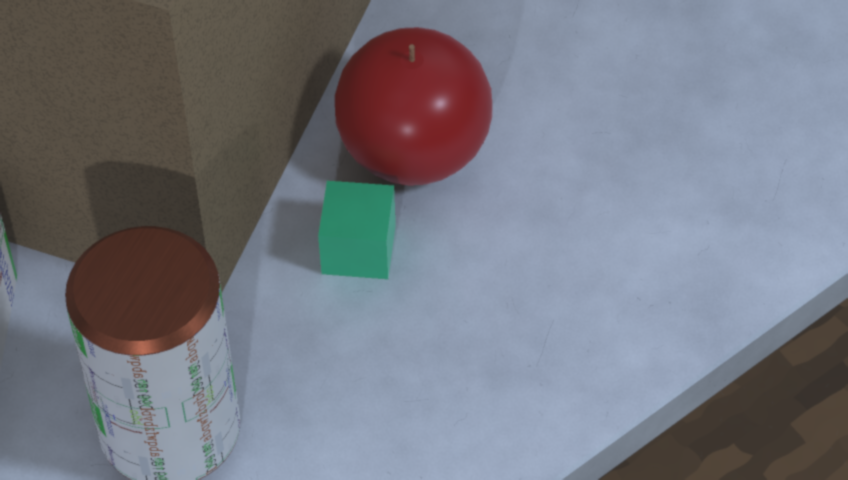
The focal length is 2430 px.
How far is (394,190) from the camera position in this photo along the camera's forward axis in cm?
120.9

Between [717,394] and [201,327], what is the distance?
1023mm

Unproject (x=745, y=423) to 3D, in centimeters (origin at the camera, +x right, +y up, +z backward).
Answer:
(26.1, -14.9, -197.0)

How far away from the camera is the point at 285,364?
3.777 feet

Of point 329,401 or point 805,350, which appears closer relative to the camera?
point 329,401

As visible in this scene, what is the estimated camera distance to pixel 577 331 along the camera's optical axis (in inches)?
45.66

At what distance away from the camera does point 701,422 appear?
1971mm

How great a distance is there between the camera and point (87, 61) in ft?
3.418

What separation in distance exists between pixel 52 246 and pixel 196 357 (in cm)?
17.6

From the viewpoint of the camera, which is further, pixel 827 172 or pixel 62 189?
pixel 827 172

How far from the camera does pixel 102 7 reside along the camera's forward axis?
1006 mm

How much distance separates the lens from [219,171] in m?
1.116

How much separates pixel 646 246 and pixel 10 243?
1.025 feet

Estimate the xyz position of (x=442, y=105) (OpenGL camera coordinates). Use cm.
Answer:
(0.9, 6.4, -115.8)

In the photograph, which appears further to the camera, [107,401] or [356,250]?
[356,250]

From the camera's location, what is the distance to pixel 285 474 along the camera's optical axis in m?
1.117

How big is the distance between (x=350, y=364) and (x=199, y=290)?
0.141m
